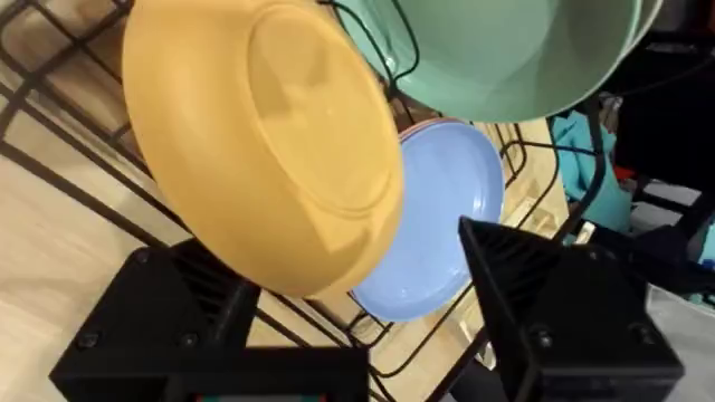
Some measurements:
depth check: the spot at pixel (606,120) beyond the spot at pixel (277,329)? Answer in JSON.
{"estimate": true}
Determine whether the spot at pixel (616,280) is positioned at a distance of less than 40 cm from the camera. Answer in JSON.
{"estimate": true}
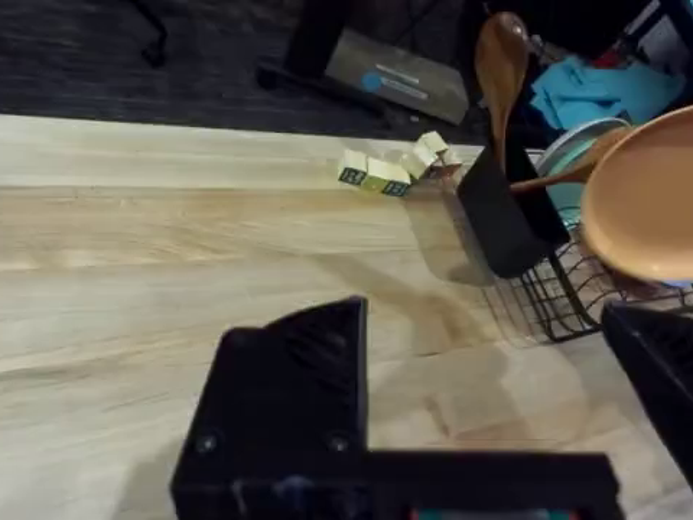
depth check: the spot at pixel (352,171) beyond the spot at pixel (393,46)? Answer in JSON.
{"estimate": false}
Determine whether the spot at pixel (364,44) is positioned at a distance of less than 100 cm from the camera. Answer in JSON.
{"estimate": false}
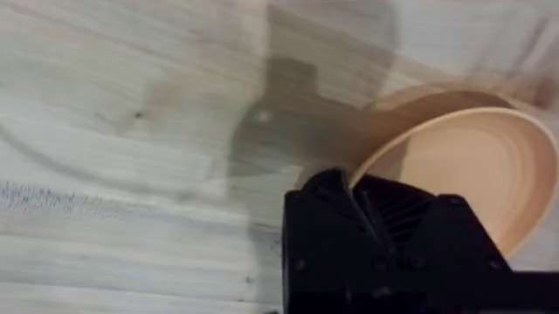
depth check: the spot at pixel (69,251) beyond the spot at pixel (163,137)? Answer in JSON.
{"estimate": true}
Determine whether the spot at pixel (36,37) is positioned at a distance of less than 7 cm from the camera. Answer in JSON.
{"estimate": false}
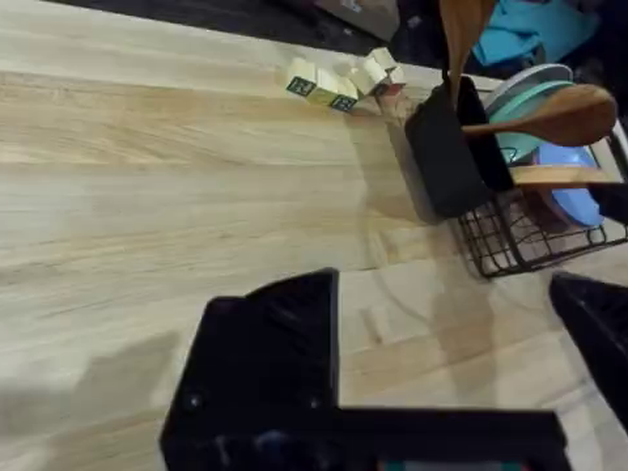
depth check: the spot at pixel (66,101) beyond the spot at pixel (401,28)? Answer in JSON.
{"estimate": false}
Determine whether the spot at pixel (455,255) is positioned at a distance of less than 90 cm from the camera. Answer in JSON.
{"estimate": true}
